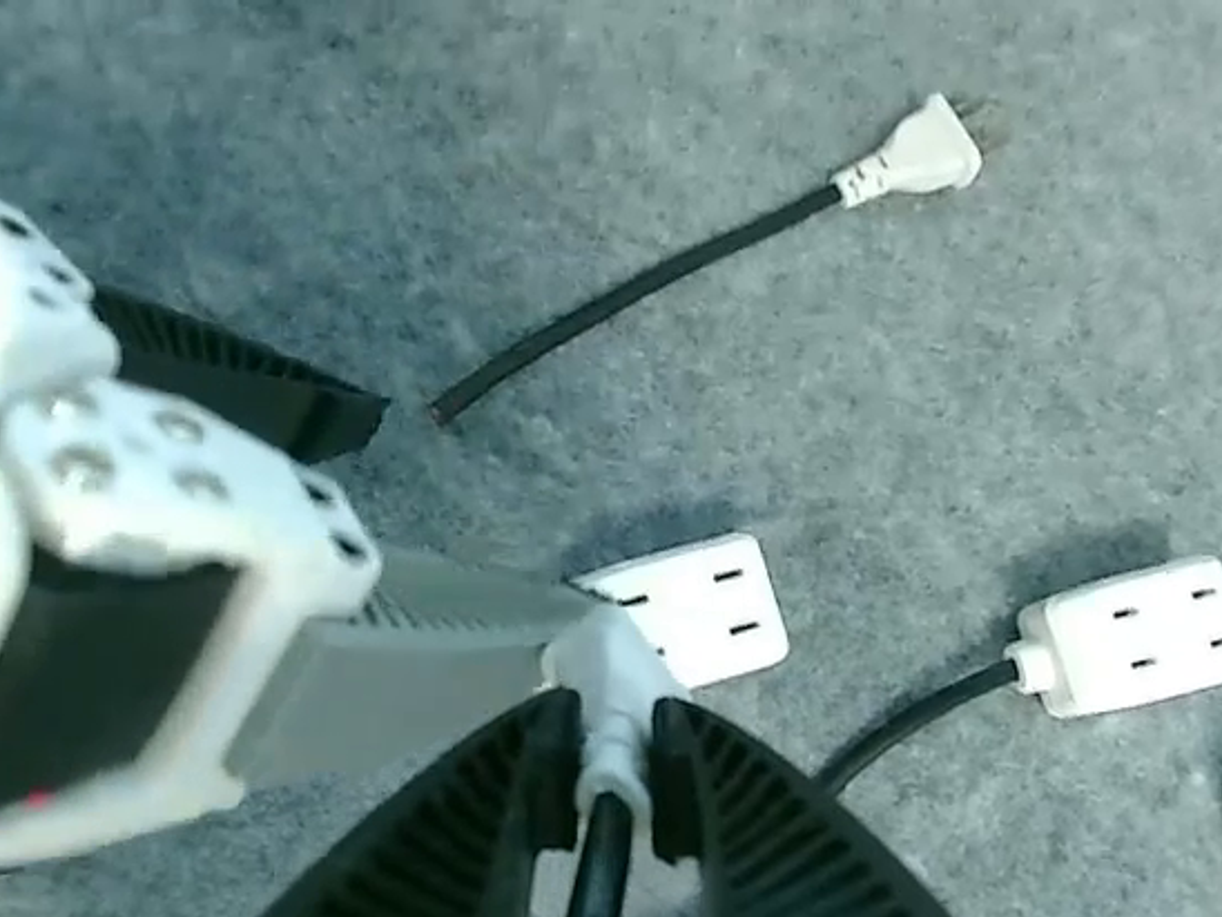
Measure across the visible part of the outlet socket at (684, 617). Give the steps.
True size ≈ 3.1 cm
Edge pixels: (665, 551), (705, 686)
Size in pixels = sqrt((705 - 665)^2 + (686 - 551)^2) = 141 px
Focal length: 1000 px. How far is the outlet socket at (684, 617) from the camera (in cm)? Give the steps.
Depth = focal length * true size / size in pixels = 1000 * 3.1 / 141 = 22.0 cm
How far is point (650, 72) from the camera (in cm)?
27.0
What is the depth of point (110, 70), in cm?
25.0
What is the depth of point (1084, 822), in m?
0.24
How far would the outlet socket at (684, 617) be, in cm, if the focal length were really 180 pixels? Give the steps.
Depth = focal length * true size / size in pixels = 180 * 3.1 / 141 = 4.0 cm
